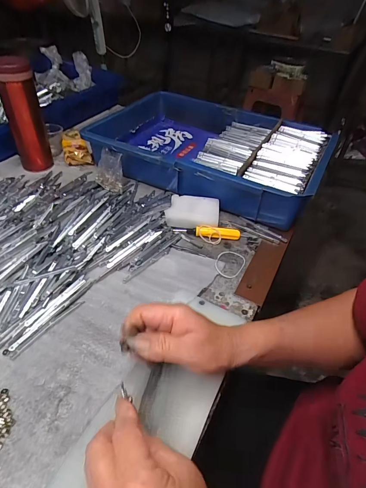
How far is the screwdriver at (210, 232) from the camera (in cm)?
48.1
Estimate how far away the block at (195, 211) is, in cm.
49.8
